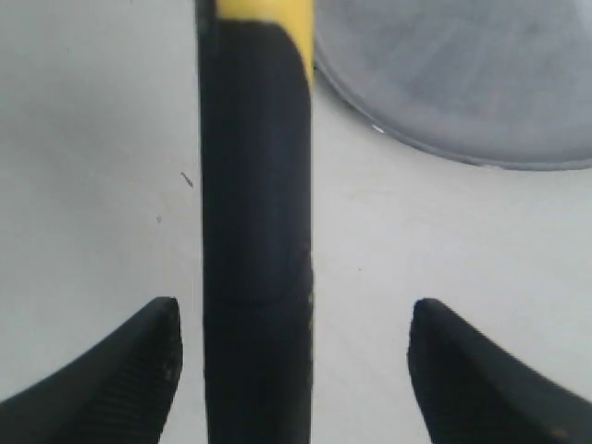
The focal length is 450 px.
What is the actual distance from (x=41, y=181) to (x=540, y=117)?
1.108ft

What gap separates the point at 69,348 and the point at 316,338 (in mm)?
177

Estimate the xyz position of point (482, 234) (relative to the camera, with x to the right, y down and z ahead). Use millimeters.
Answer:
(90, 14, 221)

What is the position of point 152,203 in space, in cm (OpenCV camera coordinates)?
(-9.5, -0.1, 30.6)

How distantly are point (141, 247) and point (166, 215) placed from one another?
0.028m

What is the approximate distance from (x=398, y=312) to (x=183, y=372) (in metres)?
0.142

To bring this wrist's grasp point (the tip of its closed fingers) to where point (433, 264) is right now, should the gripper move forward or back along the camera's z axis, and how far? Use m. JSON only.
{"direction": "forward", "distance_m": 0.106}

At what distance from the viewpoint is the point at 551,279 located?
0.206 meters

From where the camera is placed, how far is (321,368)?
0.237 m

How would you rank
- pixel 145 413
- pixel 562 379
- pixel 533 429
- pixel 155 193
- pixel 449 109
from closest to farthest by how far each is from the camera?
pixel 533 429
pixel 145 413
pixel 562 379
pixel 449 109
pixel 155 193

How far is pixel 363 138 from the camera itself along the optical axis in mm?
255

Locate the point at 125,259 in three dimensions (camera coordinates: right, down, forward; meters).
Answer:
(-0.113, 0.036, 0.305)

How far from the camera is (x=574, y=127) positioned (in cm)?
21.0

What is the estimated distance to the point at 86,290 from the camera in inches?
12.31

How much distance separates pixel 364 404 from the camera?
22.6 cm

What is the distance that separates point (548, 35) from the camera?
0.228m

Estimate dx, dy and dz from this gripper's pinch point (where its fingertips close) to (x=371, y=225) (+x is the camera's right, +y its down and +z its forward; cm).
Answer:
(4.2, -2.1, 12.3)

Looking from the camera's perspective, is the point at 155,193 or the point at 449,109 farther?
the point at 155,193

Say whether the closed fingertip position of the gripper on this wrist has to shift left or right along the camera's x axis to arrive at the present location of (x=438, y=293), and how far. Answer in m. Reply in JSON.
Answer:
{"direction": "right", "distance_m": 0.071}

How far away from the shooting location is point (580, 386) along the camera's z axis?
0.636ft

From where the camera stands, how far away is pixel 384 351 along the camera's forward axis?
0.227m

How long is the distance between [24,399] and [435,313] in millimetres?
83

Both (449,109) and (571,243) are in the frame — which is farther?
(449,109)

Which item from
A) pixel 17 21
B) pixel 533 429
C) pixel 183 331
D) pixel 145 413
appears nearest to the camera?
pixel 533 429

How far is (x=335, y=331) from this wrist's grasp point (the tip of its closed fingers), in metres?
0.125

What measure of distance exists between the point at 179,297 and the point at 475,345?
220mm

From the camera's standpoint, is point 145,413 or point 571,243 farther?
point 571,243
